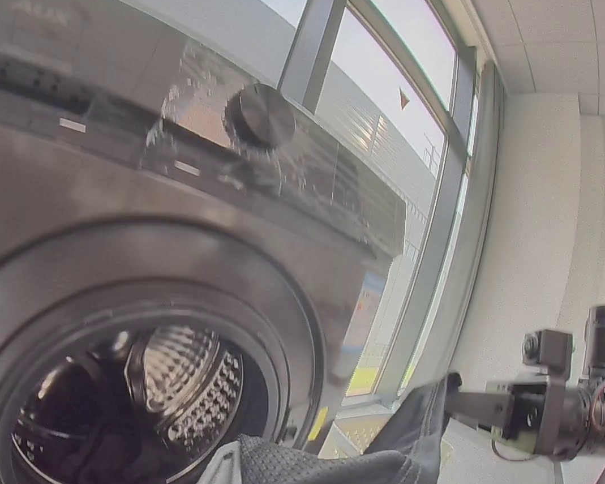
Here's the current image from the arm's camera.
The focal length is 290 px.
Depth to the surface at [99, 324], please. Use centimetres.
17.7 cm.
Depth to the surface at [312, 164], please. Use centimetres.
29.7 cm.
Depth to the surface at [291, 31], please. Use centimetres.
111.4 cm.
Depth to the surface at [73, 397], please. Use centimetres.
37.6 cm.
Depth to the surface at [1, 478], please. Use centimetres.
11.1 cm.
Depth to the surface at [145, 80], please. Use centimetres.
17.5 cm.
